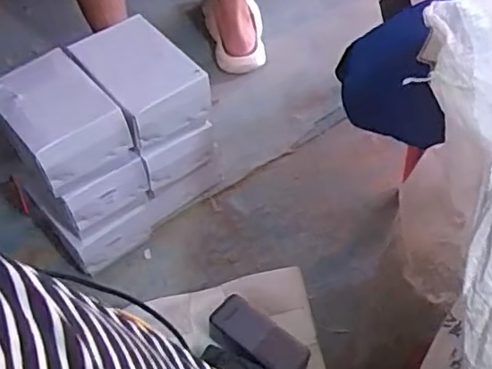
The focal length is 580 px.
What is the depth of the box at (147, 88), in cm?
87.4
